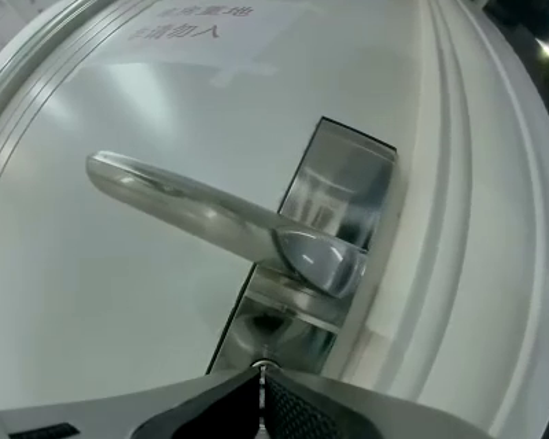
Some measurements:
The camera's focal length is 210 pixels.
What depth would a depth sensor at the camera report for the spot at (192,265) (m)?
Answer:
I'd estimate 0.134 metres.
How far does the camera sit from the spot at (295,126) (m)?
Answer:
Depth: 0.172 metres.
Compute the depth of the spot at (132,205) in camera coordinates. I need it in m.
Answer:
Its depth is about 0.084 metres.
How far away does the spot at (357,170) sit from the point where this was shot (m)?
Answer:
It's 0.152 metres away.
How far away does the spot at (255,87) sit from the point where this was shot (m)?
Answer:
The depth is 0.189 metres.
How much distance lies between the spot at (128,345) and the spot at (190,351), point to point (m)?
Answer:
I get 0.051 metres.
